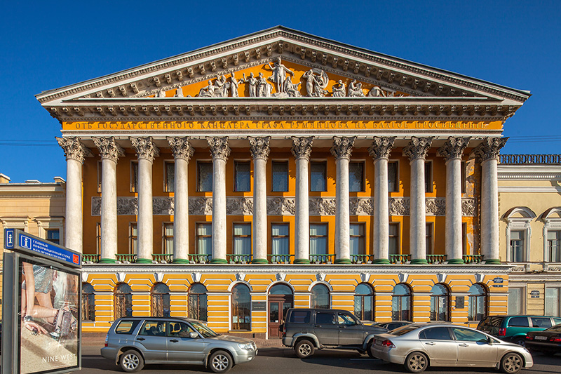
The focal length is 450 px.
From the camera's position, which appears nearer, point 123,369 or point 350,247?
point 123,369

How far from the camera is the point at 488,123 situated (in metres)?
27.0

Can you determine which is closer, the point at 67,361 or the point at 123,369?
the point at 67,361

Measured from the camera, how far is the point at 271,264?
25.9 metres

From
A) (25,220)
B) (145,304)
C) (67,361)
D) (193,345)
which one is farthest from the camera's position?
(25,220)

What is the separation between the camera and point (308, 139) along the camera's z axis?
88.6 ft

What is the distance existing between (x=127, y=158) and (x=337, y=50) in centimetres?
1487

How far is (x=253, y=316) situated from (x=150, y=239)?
24.9 ft

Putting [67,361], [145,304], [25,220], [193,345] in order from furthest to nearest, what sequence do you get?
[25,220] → [145,304] → [193,345] → [67,361]

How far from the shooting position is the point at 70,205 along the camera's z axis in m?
26.6

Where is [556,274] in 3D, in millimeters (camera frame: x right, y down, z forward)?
(18449, 5861, 30219)

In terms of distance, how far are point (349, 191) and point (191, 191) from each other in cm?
1010

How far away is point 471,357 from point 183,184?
60.0 ft

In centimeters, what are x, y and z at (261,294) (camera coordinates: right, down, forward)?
(-106, 612, 2578)

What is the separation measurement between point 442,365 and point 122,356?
10.2 meters

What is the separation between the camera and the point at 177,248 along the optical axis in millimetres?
26438

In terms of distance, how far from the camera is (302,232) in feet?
86.5

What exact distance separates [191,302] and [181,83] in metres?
13.1

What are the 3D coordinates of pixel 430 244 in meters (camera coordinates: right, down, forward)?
(9.45, 3.63, 28.52)

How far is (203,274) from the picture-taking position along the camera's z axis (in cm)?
2605

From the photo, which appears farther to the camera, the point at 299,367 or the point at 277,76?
the point at 277,76

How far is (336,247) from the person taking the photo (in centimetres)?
2667

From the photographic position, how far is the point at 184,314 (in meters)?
25.9
